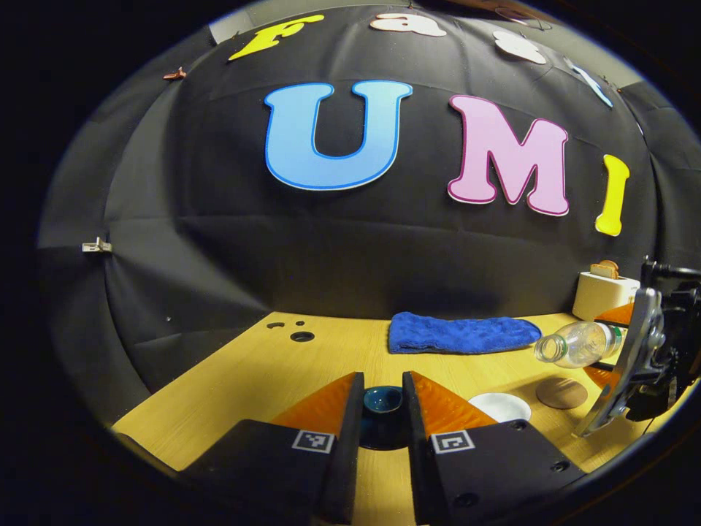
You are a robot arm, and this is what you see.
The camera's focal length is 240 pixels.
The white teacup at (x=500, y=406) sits 21.2 cm from the camera.
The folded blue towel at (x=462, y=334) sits 47.2 cm from the camera.
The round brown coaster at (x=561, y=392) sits 19.6 cm from the camera.
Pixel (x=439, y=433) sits 5.8 cm from the camera.
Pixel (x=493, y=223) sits 45.9 cm from the camera.
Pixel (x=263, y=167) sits 45.5 cm from the camera.
